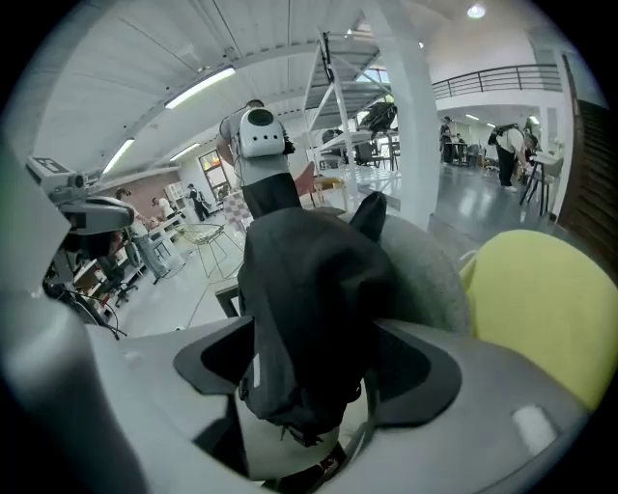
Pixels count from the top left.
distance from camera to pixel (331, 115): 1.50 meters.
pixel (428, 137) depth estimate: 0.73 meters.
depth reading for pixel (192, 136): 2.72 meters.
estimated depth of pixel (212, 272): 1.65 meters.
